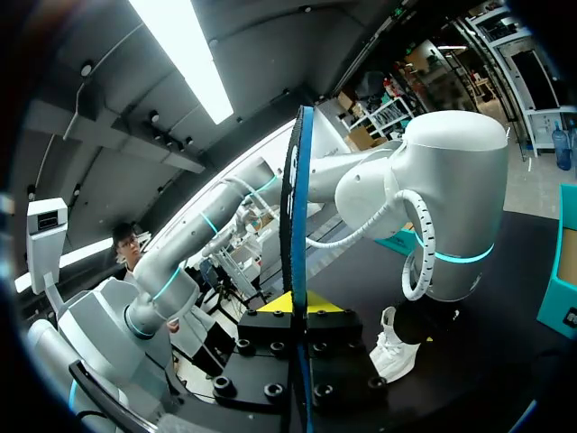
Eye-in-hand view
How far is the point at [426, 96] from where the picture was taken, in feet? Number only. 7.3
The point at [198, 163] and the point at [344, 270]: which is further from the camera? point at [198, 163]
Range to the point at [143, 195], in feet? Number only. 11.7
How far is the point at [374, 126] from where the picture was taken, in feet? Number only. 12.7
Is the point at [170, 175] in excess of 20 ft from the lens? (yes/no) No
